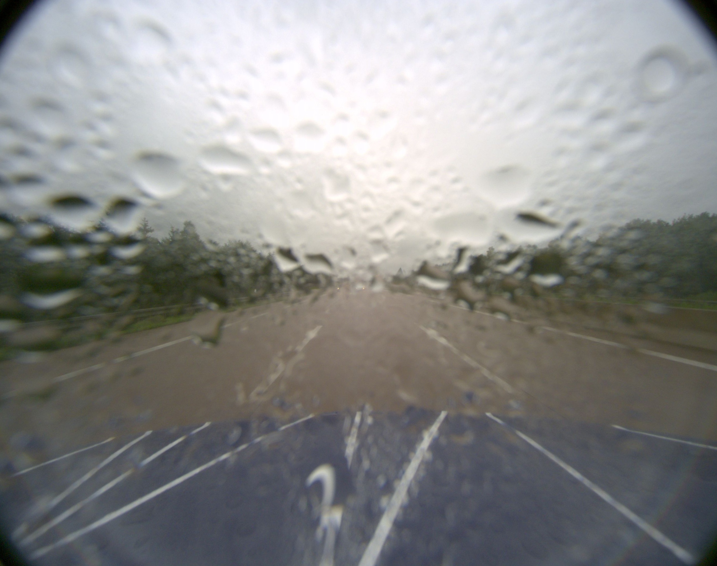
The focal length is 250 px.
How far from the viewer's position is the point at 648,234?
4940cm

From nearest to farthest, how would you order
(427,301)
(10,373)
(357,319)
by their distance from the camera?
(10,373) → (357,319) → (427,301)

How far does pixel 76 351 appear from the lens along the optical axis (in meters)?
7.22

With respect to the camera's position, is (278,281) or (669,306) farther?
(278,281)

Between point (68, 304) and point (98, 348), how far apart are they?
20.7 m

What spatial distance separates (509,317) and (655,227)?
64308 mm

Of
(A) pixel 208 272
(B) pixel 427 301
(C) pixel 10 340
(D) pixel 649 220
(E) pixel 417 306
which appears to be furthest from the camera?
(D) pixel 649 220

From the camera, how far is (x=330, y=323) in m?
10.7

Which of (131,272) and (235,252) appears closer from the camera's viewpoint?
(131,272)

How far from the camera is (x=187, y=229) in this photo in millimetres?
47625

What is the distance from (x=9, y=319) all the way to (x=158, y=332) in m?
20.4

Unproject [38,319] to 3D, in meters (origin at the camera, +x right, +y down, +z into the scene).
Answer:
(-24.37, 2.59, 19.08)

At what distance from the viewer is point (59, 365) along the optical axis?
227 inches

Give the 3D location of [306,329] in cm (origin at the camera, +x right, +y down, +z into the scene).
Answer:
(-203, 165, 954)

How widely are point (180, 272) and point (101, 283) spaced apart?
993cm

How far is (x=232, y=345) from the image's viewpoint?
7345 mm

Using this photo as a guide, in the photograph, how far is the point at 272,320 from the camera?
12.3m

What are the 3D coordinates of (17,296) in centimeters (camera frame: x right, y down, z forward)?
(-2546, 83, 1870)

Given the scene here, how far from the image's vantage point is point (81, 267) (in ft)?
71.7

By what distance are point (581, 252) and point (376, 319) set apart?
79982mm

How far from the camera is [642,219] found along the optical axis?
5293 centimetres

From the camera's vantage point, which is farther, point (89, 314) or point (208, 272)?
point (208, 272)

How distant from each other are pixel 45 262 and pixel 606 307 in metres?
37.1
